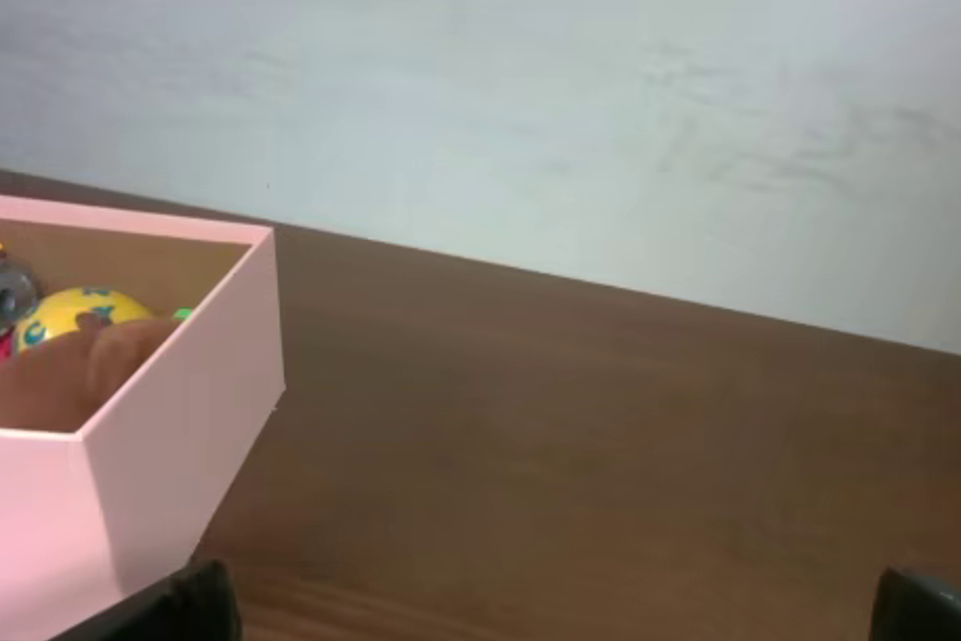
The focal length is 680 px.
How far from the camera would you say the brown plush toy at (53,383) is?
0.274 m

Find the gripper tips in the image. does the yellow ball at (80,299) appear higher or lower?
higher

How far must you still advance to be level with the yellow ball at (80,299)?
0.248 m

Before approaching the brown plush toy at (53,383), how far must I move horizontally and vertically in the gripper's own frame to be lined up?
0.208 m left, 0.056 m down

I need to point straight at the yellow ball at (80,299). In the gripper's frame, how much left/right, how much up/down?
0.247 m left, 0.049 m down

